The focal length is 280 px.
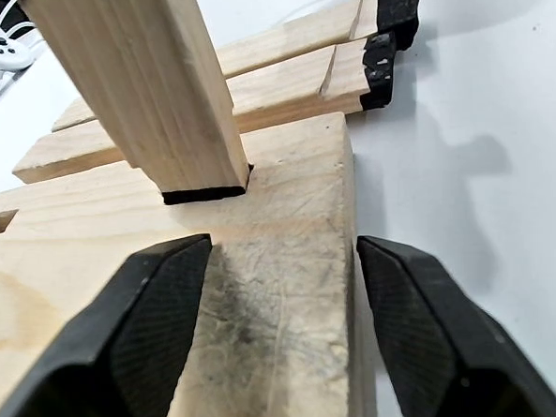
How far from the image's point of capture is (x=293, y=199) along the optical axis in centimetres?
10.3

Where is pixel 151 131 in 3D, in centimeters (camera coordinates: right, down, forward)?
(-4.4, -2.7, 10.2)

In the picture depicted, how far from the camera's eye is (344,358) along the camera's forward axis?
2.78 inches

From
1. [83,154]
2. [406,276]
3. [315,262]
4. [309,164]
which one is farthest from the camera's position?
[83,154]

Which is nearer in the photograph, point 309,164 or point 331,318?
point 331,318

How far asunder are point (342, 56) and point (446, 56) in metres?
0.06

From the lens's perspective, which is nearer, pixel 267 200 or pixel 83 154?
pixel 267 200

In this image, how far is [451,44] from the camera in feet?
0.58

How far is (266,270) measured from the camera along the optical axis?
3.55 inches

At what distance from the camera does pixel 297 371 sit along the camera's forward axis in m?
0.07

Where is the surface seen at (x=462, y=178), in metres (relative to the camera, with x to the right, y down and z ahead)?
(0.080, -0.013, 0.124)

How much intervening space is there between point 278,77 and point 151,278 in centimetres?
14.0

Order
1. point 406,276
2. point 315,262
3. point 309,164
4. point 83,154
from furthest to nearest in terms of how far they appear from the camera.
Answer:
point 83,154 → point 309,164 → point 315,262 → point 406,276

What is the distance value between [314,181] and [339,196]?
12 millimetres

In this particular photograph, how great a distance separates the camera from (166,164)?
111 millimetres

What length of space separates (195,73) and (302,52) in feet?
0.40

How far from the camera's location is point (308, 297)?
0.08 m

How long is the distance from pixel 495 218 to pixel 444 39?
130mm

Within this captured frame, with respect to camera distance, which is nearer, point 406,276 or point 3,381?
point 406,276

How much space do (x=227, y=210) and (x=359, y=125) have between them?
9.9 cm

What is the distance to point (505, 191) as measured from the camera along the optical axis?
0.11 meters

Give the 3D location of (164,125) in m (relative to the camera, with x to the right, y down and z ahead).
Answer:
(-0.039, -0.028, 0.099)

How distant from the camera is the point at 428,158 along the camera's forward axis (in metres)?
0.14
